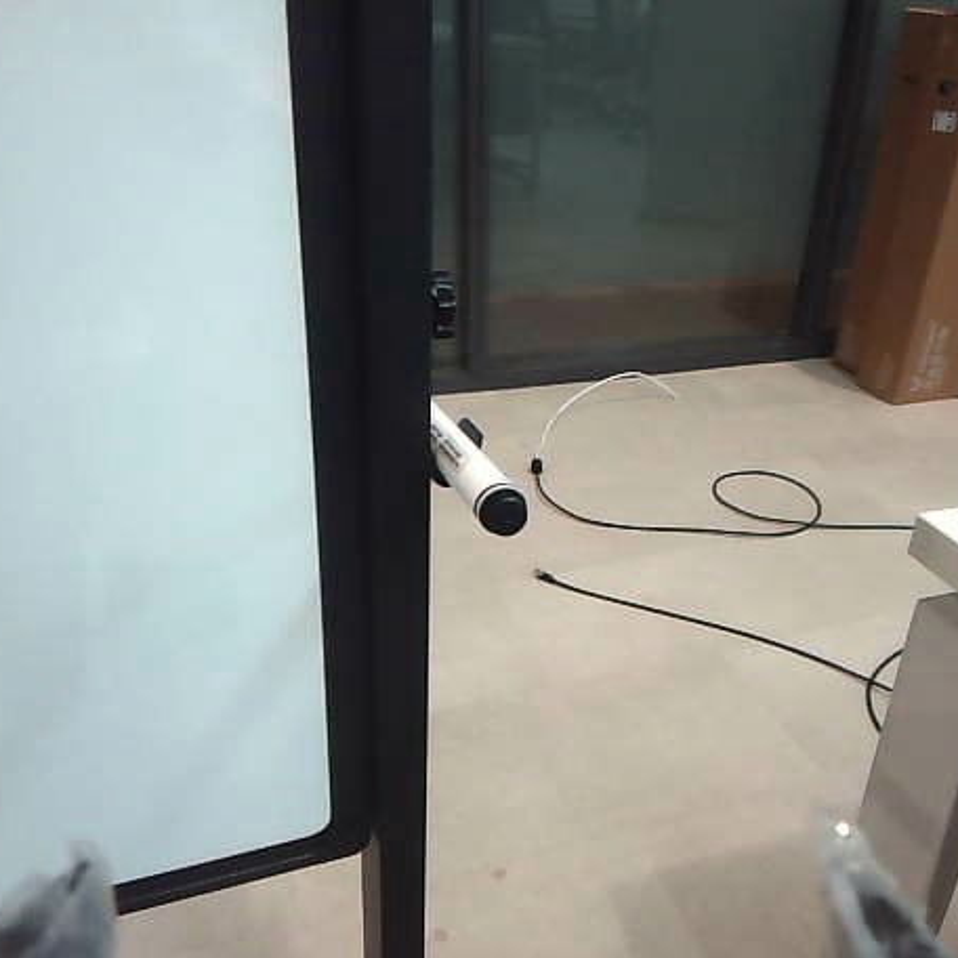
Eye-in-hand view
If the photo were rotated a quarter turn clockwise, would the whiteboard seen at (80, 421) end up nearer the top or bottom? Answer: top
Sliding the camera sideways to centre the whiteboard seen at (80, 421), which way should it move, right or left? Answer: left
